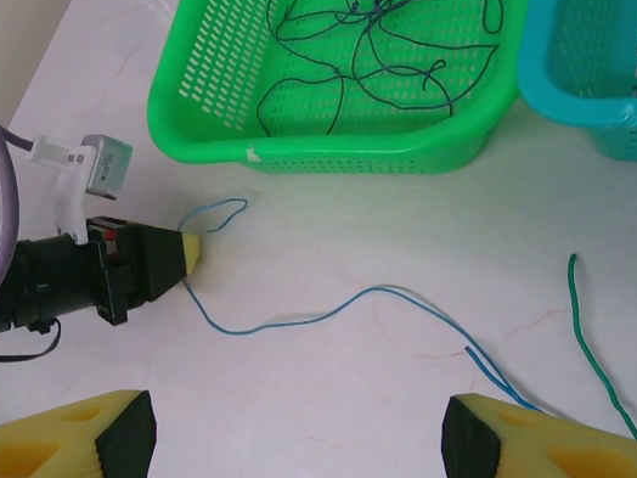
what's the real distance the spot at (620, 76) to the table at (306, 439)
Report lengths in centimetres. 30.7 cm
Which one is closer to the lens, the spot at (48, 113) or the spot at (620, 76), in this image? the spot at (620, 76)
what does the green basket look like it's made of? it looks like it's made of plastic.
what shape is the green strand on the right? long, thin and slightly curved
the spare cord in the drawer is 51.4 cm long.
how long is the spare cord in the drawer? the spare cord is 51.4 cm long.
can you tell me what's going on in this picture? a black robot gripper with a yellowish tip is over a pale surface, with a blue strand running by its tip. a green basket with dark strands in it sits at the top, next to part of a teal one, and a green strand lies on the right. two yellow and black fingertips poke in at the bottom.
